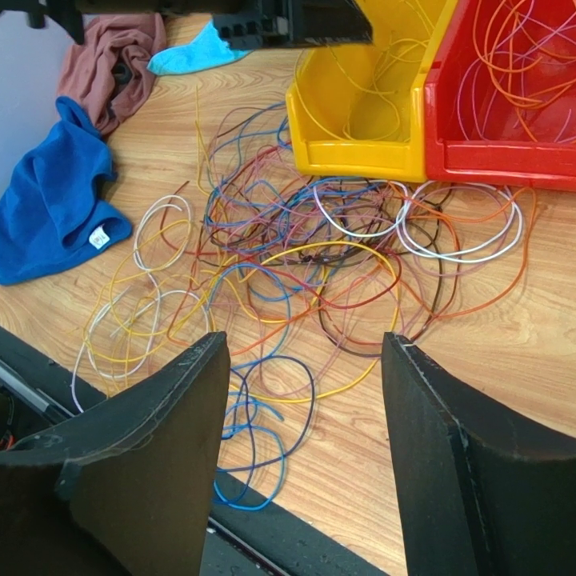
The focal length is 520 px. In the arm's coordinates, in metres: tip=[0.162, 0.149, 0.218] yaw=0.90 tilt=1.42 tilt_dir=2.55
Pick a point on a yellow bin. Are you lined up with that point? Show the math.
Yellow bin: pixel (355, 94)
Where the gripper would land if lowered straight down: (471, 467)
Gap right in the picture ≈ -0.047 m
Gap up in the picture ≈ 0.321 m
Picture right, in the arm's axes = (cos(yaw), sin(yaw)) = (cos(0.90), sin(0.90)) = (0.622, 0.783)
Picture up, in the arm's axes = (-sin(yaw), cos(yaw)) = (-0.783, 0.622)
Move = gap right · picture right + gap up · picture up = -0.047 · (0.622, 0.783) + 0.321 · (-0.783, 0.622) = (-0.281, 0.163) m
Goal = tip + move = (0.162, 0.149) + (-0.281, 0.163) = (-0.119, 0.312) m
Distance to move = √((-0.281)² + 0.163²) = 0.325 m
Lined up (within 0.02 m)? 0.325 ≥ 0.02, so no
